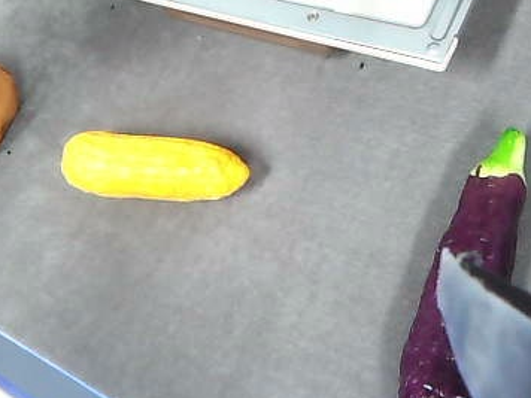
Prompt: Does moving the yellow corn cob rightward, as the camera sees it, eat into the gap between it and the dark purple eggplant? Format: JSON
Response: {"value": "yes"}

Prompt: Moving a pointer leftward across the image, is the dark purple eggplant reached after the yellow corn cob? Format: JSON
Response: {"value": "no"}

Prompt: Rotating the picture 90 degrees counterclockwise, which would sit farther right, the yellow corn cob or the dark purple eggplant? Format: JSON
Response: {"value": "the dark purple eggplant"}

